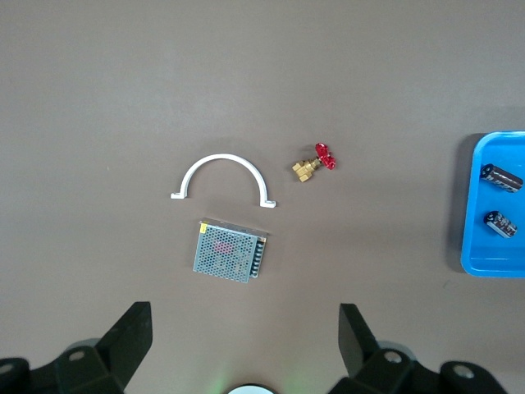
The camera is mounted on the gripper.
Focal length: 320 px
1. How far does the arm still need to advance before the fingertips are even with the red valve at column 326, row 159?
39.9 centimetres
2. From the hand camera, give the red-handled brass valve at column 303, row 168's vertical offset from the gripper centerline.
8.3 centimetres up
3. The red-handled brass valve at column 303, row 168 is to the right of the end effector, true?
yes
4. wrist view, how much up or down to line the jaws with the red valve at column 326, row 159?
9.9 centimetres up
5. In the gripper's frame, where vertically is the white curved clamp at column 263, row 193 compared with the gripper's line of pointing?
3.8 centimetres up
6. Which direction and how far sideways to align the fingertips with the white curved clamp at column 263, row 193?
0.7 centimetres right
